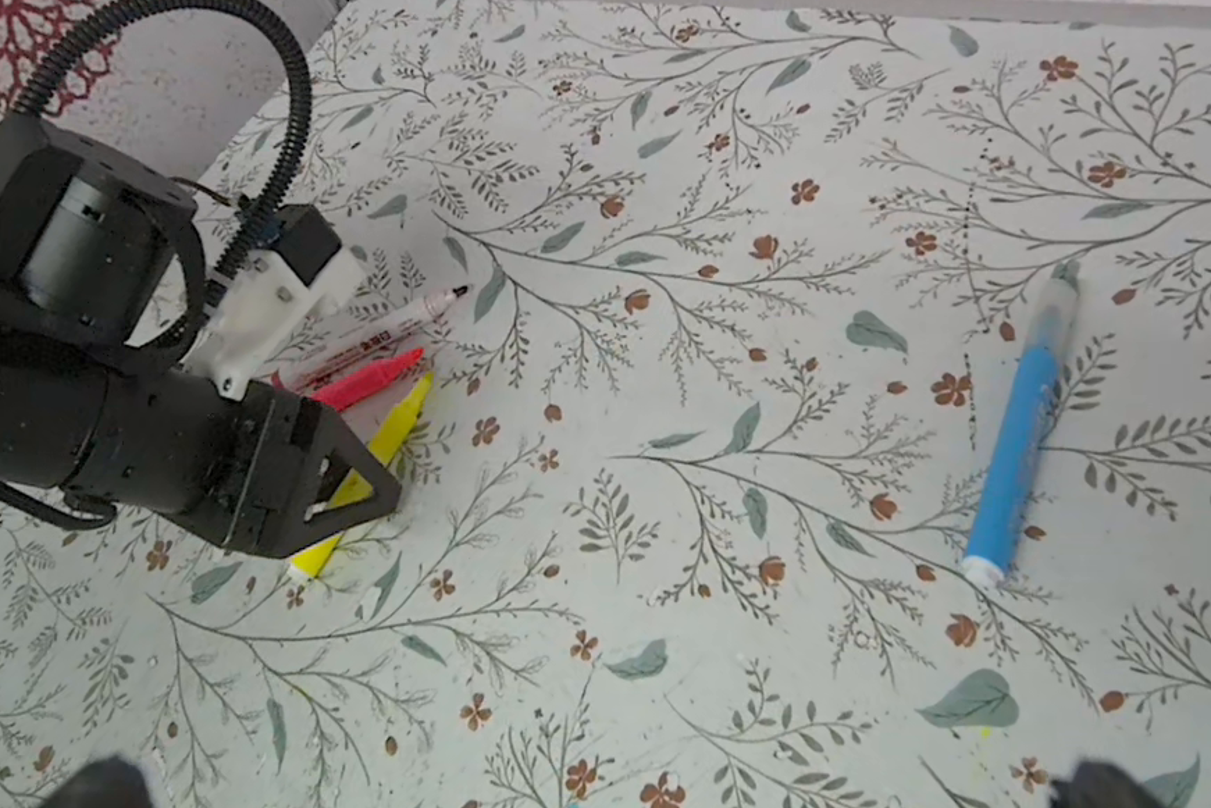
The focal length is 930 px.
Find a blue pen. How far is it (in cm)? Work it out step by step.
Pixel: (1054, 310)
Edges: (980, 588), (1067, 268)
Size in pixels = sqrt((1067 - 980)**2 + (588 - 268)**2) = 332 px
Actual size ~ 14.3 cm
Depth = focal length * actual size / size in pixels = 930 * 14.3 / 332 = 40.1 cm
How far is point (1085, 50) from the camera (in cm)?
50.0
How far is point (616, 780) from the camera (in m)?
0.37
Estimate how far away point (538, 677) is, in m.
0.41
